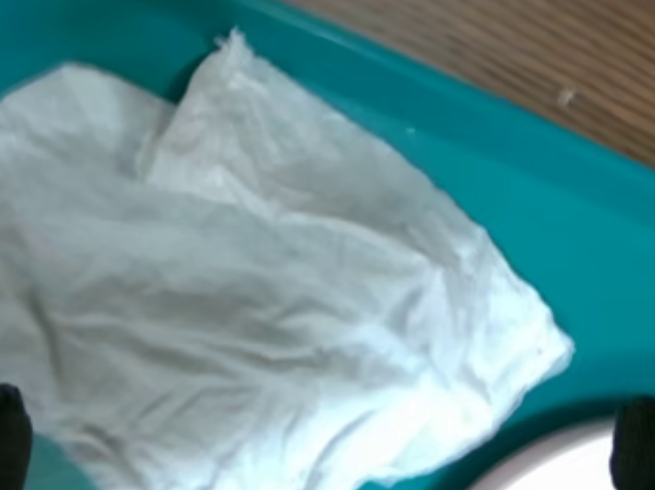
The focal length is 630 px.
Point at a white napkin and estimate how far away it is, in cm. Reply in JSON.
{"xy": [269, 335], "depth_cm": 18.4}
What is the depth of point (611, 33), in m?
0.209
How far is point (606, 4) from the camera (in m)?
0.207
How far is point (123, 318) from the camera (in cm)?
17.8
